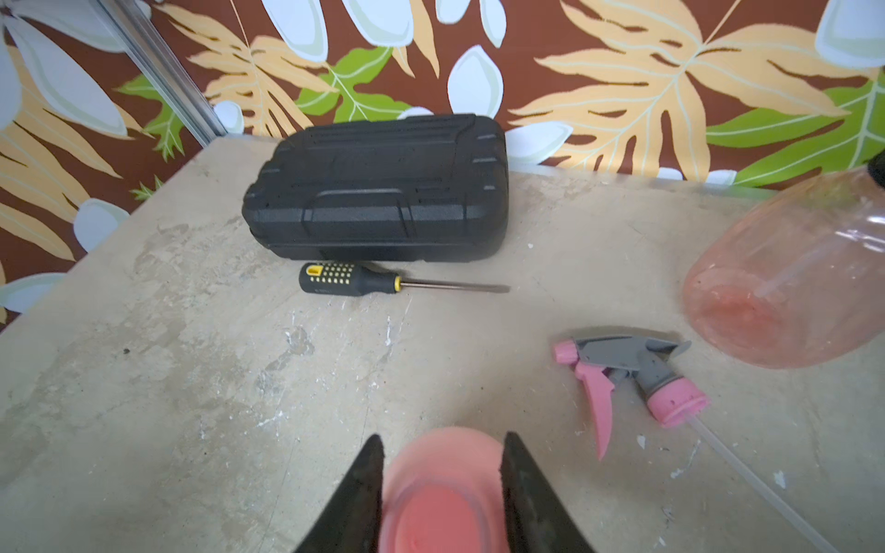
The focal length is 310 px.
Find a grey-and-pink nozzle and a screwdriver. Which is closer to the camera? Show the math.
Grey-and-pink nozzle: pixel (606, 360), depth ≈ 21.6 cm
Screwdriver: pixel (330, 277), depth ≈ 27.8 cm
Compare the depths: 21.6 < 27.8
Answer: grey-and-pink nozzle
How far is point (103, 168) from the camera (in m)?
0.438
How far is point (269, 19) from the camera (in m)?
0.368
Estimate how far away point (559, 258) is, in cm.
28.5
